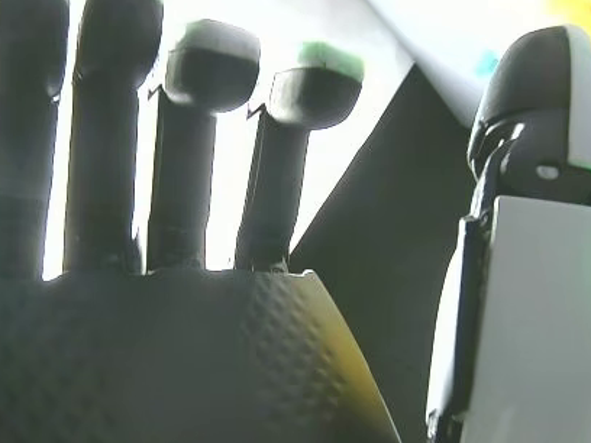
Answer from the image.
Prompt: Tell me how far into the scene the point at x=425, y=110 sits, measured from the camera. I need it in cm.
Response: 79.1 cm

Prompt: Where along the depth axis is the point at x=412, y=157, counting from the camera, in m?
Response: 0.805 m

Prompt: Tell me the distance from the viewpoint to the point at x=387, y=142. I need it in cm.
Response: 77.9 cm

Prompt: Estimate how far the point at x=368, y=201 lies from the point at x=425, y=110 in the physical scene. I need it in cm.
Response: 18.0 cm

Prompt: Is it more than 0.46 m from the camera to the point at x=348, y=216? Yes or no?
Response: Yes

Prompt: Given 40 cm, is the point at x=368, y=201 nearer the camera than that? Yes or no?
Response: No

